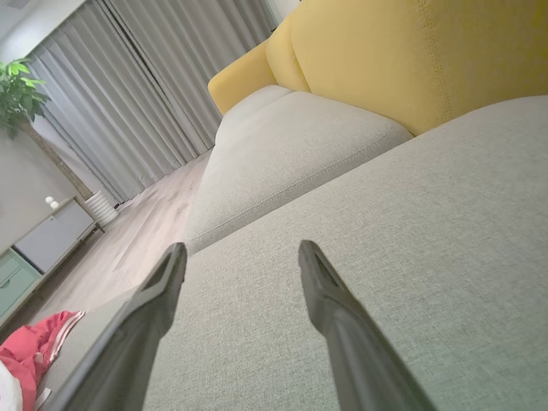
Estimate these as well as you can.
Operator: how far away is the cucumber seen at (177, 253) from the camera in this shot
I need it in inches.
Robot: I can't answer that: there isn't a cucumber in the photo.
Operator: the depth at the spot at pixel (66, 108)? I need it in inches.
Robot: 127.7 inches.
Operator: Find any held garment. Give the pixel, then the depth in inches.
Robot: I'd need a view that shows the held garment, and this one doesn't.
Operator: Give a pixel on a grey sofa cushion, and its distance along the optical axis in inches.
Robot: (444, 240), 9.4 inches
